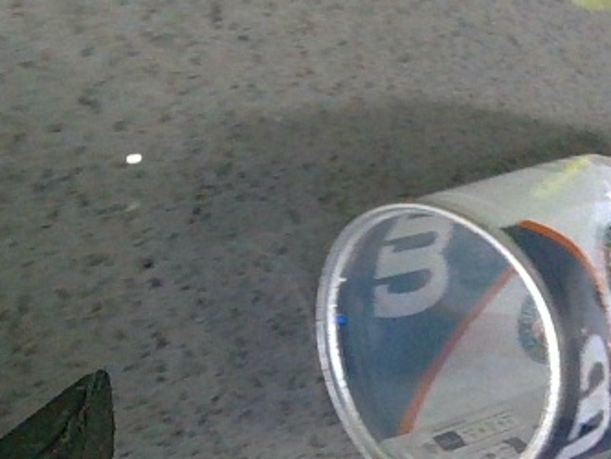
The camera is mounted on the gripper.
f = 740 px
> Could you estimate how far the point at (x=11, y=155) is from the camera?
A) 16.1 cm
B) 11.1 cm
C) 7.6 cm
A
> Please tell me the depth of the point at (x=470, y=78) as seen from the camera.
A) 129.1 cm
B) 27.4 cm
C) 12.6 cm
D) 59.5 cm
B
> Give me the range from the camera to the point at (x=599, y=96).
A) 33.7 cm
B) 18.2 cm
A
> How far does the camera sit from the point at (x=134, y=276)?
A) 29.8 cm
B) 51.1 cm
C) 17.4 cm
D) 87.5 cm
C
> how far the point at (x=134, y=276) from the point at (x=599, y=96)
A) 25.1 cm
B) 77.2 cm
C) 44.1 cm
A
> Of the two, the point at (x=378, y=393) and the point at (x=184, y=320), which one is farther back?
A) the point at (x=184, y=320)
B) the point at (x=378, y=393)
B
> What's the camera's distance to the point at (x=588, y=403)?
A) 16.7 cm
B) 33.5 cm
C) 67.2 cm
A
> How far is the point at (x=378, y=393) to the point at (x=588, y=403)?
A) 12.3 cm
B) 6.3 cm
B
